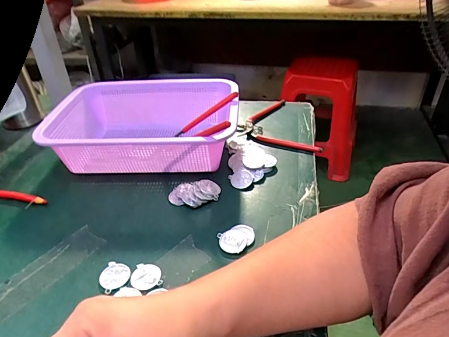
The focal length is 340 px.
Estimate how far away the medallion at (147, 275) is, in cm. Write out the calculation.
Opposite edges: (130, 277), (161, 277)
Physical size ≈ 3.1 cm
Size in the image = 161 - 130 = 31 px
Distance from the camera = focal length × physical size / size in the image = 340 × 3.1 / 31 = 34.0 cm
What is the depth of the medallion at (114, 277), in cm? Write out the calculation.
Opposite edges: (127, 265), (104, 293)
Physical size ≈ 3.6 cm
Size in the image = √((127 - 104)² + (293 - 265)²) = 36 px
Distance from the camera = focal length × physical size / size in the image = 340 × 3.6 / 36 = 34.0 cm
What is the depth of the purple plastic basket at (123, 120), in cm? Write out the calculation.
Opposite edges: (33, 129), (237, 127)
Physical size ≈ 30.6 cm
Size in the image = √((237 - 33)² + (129 - 127)²) = 204 px
Distance from the camera = focal length × physical size / size in the image = 340 × 30.6 / 204 = 51.0 cm
